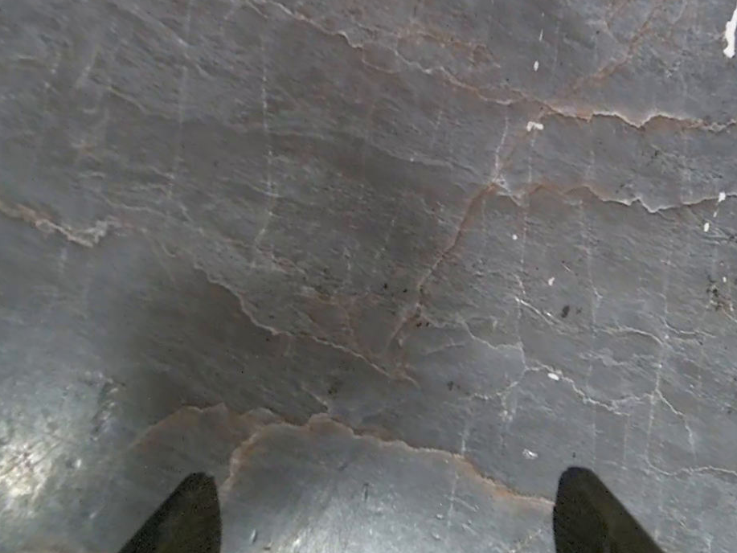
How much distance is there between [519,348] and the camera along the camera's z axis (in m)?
0.136

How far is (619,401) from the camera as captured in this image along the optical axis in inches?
5.71

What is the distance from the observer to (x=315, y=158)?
0.118 meters

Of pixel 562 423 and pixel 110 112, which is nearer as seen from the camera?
pixel 110 112

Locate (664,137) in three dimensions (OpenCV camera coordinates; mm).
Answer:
(82, -36, 142)

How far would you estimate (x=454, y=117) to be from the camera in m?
0.126

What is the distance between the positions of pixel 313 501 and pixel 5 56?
0.106m

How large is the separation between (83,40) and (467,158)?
86 millimetres

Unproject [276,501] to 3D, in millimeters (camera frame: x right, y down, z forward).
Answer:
(-20, 44, 124)

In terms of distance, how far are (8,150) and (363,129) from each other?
2.78 inches

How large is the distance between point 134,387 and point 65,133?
0.049 metres

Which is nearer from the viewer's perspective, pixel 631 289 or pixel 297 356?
pixel 297 356

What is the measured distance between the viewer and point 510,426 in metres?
0.137

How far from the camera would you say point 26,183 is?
4.13 inches

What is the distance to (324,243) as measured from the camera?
12.1 centimetres

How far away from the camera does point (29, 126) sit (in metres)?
0.104

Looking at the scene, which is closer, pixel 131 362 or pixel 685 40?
pixel 131 362

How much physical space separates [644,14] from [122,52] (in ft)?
0.431

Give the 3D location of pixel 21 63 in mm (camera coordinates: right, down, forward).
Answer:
(-67, -39, 102)

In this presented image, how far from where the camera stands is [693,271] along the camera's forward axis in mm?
148

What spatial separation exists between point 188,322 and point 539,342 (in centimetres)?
8.4
